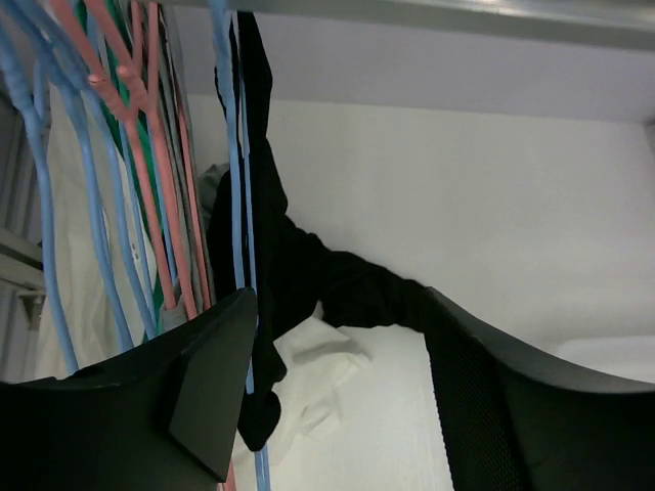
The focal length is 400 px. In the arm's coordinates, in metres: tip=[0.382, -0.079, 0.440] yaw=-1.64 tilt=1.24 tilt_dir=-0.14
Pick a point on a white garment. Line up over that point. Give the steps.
White garment: pixel (89, 316)
Where the gripper would land: (275, 368)
Error right in the picture ≈ -0.191 m
Error up in the picture ≈ 0.037 m
Picture right, in the arm's axes = (cos(yaw), sin(yaw)) = (cos(-1.64), sin(-1.64)) = (-0.069, -0.998)
Picture up, in the arm's axes = (-sin(yaw), cos(yaw)) = (0.998, -0.069)
Move = error right × picture right + error up × picture up = -0.191 × (-0.069, -0.998) + 0.037 × (0.998, -0.069) = (0.050, 0.188) m
Goal = tip + move = (0.382, -0.079) + (0.050, 0.188) = (0.432, 0.109) m
Length of the move = √(0.050² + 0.188²) = 0.195 m
Lined up to begin with (within 0.02 m)? 0.195 ≥ 0.02, so no
